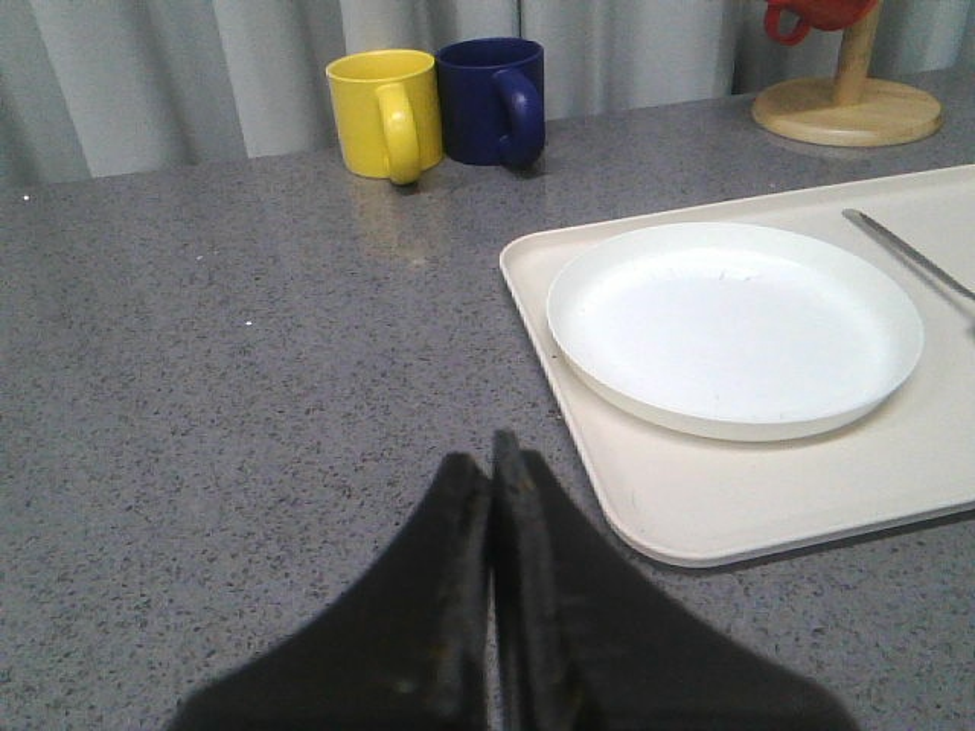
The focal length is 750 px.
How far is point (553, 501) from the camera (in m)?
0.099
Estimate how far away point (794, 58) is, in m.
0.722
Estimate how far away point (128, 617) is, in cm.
28.8
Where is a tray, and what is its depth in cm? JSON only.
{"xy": [695, 501], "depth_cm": 31.4}
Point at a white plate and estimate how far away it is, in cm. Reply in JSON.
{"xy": [722, 331], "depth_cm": 40.8}
